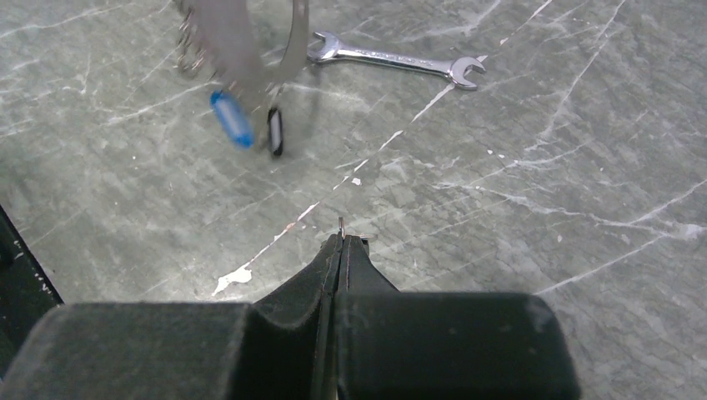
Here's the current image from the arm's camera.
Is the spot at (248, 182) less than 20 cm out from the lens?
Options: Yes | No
No
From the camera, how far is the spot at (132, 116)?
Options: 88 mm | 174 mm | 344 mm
344 mm
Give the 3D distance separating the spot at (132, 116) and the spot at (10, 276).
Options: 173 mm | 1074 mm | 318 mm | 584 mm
173 mm
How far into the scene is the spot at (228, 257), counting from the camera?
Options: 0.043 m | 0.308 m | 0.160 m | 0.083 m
0.308 m
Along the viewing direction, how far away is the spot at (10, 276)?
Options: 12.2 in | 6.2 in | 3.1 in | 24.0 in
12.2 in
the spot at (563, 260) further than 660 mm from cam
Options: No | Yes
No
